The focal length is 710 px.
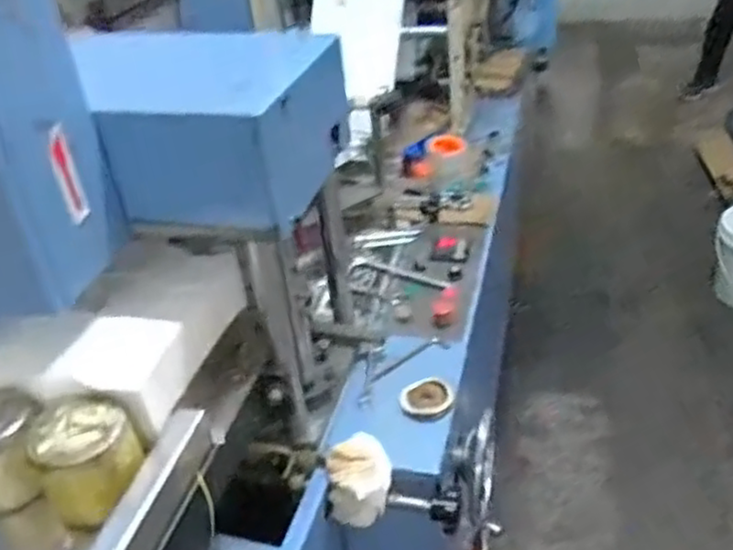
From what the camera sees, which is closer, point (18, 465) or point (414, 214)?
point (18, 465)

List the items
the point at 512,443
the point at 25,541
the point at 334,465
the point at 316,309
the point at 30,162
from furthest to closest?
the point at 512,443 > the point at 316,309 > the point at 334,465 > the point at 25,541 > the point at 30,162

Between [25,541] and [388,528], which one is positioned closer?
[25,541]

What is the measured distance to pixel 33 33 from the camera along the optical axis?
0.670 m

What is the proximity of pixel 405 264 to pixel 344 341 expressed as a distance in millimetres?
271

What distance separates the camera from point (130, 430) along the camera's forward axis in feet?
2.435

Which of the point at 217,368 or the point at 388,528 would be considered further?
the point at 388,528

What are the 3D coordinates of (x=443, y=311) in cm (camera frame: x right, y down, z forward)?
(13.3, 6.2, 122.4)

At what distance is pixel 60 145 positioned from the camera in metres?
0.717

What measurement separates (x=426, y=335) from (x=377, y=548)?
23.70 inches

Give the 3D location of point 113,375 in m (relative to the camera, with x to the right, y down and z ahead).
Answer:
(-0.269, 0.107, 0.759)

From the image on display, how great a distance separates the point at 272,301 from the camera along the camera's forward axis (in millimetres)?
880

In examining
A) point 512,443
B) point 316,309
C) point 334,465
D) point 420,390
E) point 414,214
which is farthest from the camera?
point 512,443

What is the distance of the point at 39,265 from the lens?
27.79 inches

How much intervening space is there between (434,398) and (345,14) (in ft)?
3.835

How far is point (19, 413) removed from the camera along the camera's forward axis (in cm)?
74.1

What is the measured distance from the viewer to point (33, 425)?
730mm

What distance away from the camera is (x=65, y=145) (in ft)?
2.370

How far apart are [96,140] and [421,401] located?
55.9cm

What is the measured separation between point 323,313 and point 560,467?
106.5cm

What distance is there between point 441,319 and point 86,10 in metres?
1.694

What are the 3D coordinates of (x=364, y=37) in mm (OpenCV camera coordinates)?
(-6, -611, 1836)

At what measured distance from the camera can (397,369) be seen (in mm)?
1107
